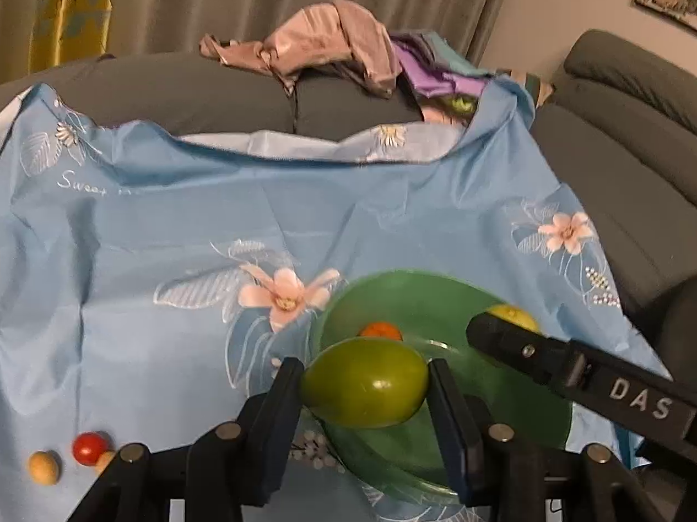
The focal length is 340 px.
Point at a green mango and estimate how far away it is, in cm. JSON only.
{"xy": [366, 383], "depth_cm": 10.0}
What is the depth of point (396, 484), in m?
0.17
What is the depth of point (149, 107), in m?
0.39
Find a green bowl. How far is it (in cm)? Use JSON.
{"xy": [433, 308], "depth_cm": 31.9}
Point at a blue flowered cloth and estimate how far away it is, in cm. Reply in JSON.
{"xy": [124, 281], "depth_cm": 27.1}
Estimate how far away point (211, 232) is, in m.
0.38
